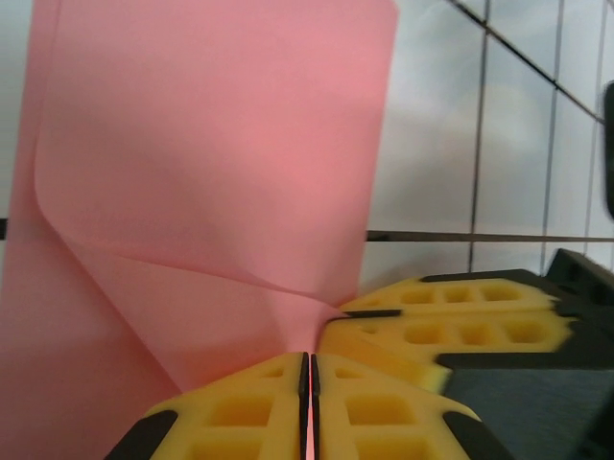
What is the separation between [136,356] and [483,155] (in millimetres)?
172

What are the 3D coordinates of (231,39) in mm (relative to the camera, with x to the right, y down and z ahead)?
(-18, -48, 94)

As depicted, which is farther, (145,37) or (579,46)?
(579,46)

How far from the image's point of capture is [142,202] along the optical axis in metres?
0.08

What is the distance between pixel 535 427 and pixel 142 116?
4.40 inches

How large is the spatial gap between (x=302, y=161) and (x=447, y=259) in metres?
0.09

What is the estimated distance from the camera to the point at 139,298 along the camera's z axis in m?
0.08

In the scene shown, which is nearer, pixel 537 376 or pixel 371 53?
pixel 537 376

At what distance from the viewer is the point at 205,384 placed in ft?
0.31

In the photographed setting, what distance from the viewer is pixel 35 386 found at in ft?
0.24

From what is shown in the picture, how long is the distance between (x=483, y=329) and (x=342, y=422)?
0.06 metres

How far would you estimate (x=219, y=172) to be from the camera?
0.10 meters

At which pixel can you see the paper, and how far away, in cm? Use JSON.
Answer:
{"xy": [211, 172], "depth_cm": 9.3}

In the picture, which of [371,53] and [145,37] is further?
[371,53]

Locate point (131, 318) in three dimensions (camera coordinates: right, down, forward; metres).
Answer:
(-0.038, 0.019, 0.083)

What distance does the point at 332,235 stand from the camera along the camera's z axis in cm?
12.1

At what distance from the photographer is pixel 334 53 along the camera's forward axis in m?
0.12

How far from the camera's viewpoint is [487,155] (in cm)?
18.8
